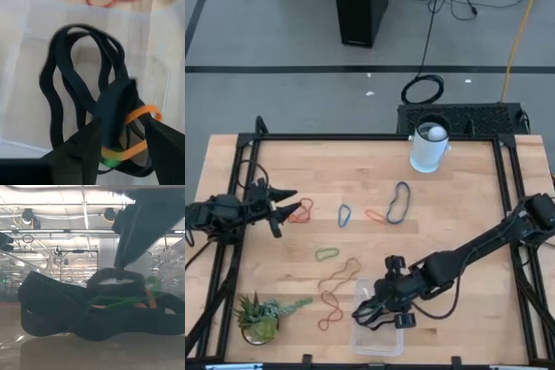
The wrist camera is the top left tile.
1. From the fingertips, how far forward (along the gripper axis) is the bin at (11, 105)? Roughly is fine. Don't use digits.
Seven centimetres.
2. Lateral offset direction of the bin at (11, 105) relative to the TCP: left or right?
Left.
